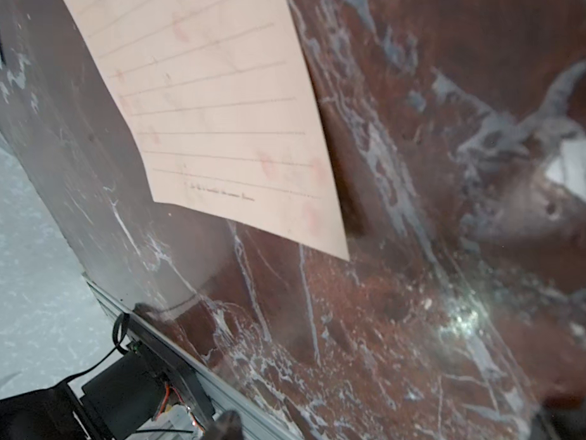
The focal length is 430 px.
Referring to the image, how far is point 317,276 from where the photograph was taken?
0.139 m

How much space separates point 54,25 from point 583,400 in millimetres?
254

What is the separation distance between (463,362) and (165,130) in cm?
13.8

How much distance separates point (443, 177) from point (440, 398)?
0.067m

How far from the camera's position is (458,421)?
115mm

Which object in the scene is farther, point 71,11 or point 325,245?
point 71,11

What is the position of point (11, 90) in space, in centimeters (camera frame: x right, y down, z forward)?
(-22.8, -10.4, 41.0)

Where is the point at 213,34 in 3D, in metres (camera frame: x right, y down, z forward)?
(-0.020, -0.047, 0.119)

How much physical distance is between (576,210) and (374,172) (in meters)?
0.044

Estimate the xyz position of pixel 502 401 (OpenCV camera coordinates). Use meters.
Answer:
(0.050, 0.040, 0.097)

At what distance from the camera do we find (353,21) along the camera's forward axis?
78 mm

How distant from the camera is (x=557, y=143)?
57mm

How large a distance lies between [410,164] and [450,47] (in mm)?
25

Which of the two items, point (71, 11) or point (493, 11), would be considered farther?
point (71, 11)

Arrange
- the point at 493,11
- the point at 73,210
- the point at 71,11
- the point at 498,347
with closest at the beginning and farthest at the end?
1. the point at 493,11
2. the point at 498,347
3. the point at 71,11
4. the point at 73,210

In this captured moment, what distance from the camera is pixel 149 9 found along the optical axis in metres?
0.141

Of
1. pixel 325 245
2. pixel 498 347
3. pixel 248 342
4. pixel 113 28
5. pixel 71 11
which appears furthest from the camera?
pixel 248 342

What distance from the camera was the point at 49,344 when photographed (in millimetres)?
731

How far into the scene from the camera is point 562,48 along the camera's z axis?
5.1 cm

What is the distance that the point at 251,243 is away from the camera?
16.9 centimetres

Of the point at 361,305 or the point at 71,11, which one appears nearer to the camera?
the point at 361,305

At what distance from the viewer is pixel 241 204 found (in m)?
0.159

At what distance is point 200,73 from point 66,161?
0.918 ft
